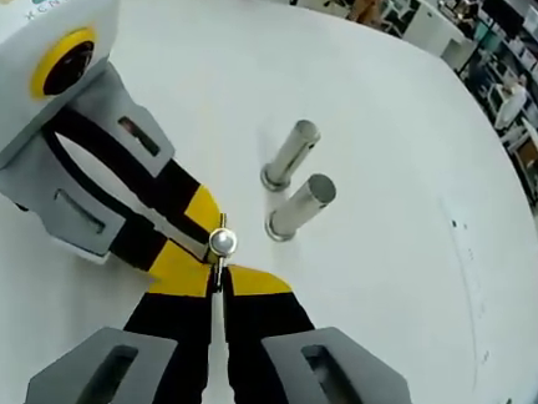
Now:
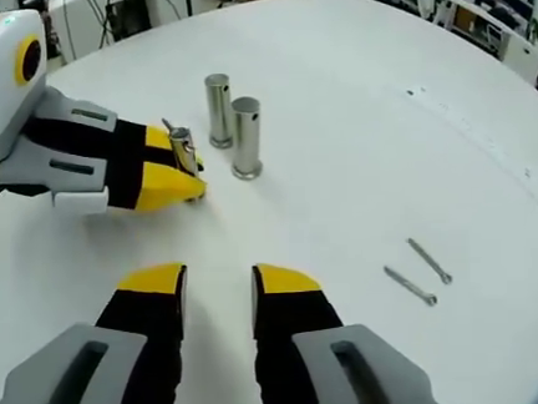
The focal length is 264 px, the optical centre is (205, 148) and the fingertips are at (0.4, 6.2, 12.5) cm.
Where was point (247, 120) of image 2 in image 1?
[314, 204]
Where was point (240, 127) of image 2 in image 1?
[303, 202]
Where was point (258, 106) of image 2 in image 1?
[332, 196]
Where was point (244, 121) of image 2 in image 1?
[311, 203]
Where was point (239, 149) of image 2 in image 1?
[287, 210]
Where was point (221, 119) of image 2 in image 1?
[287, 163]
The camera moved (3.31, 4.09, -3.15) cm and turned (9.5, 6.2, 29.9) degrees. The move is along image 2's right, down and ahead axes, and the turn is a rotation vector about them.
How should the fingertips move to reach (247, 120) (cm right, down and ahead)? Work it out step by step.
Match in image 1: (314, 204)
Lens distortion: small
With the camera's turn undone = (314, 204) rotated by (-9.5, -6.2, -29.9) degrees = (310, 191)
Parallax in y = 191 - 120 = 71 px
Pixels from centre = 191 - 148 = 43 px
Depth = (focal length * move down - pixels from centre * move ahead) / parallax = (264 * 4.09 - 43 * (-3.15)) / 71 = (1079.76 - (-135.45)) / 71 = 1215.21 / 71 = 17.1 cm
Right of the camera = (x - centre x) * depth / focal length = (247 - 205) * 17.1 / 264 = 2.7 cm
Down from the camera = (y - centre y) * depth / focal length = (120 - 148) * 17.1 / 264 = -1.8 cm
Offset = (right, down, depth) - fingertips = (2.7, -1.8, 17.1) - (0.4, 6.2, 12.5) = (2.3, -8.0, 4.6) cm
If I closed now, would that point be between the fingertips? no
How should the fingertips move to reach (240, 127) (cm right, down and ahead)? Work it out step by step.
Match in image 1: (303, 202)
Lens distortion: small
With the camera's turn undone = (303, 202) rotated by (-9.5, -6.2, -29.9) degrees = (300, 195)
Parallax in y = 195 - 127 = 68 px
Pixels from centre = 195 - 148 = 47 px
Depth = (focal length * move down - pixels from centre * move ahead) / parallax = (264 * 4.09 - 47 * (-3.15)) / 68 = (1079.76 - (-148.05)) / 68 = 1227.81 / 68 = 18.1 cm
Right of the camera = (x - centre x) * depth / focal length = (240 - 205) * 18.1 / 264 = 2.4 cm
Down from the camera = (y - centre y) * depth / focal length = (127 - 148) * 18.1 / 264 = -1.4 cm
Offset = (right, down, depth) - fingertips = (2.4, -1.4, 18.1) - (0.4, 6.2, 12.5) = (2.0, -7.6, 5.6) cm
If I closed now, would that point be between the fingertips? no
